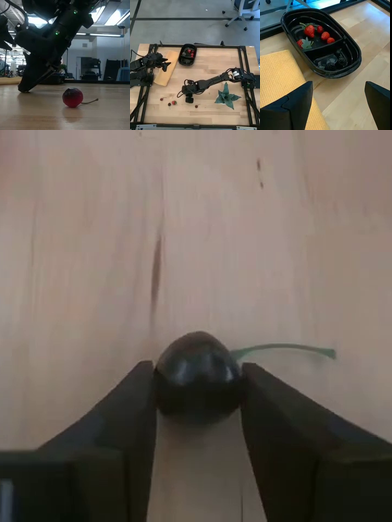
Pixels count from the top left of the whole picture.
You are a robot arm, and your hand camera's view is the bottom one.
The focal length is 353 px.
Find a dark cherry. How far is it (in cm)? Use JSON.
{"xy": [197, 375], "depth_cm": 9.0}
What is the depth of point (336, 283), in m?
0.10
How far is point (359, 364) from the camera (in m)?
0.10
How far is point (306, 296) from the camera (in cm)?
10.3
